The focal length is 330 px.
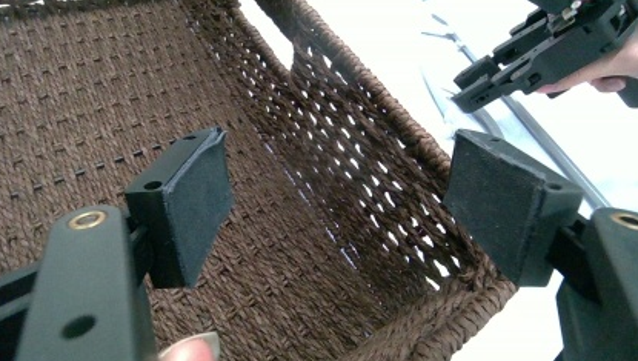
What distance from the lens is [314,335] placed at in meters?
0.196

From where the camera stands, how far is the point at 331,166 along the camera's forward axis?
20.4 centimetres

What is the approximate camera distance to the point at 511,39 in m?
0.314

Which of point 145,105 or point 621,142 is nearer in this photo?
point 145,105

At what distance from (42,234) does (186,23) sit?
0.729 feet

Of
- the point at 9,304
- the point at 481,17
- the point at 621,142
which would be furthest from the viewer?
the point at 481,17

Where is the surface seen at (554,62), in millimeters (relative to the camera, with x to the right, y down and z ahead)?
(176, -89, 248)

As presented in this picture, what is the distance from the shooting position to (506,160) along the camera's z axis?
8.5 cm

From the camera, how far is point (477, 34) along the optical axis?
43.0cm

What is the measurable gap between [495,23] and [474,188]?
465mm

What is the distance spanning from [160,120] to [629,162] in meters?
0.468

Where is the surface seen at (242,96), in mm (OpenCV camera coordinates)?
(-63, -69, 274)

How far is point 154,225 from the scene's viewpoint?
76 millimetres

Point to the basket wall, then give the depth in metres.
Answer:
[363, 165], 0.176 metres

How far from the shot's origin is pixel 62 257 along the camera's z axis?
6.2 cm

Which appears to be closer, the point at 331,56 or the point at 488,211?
the point at 488,211

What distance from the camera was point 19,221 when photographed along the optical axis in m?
0.195

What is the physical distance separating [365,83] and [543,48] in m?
0.189
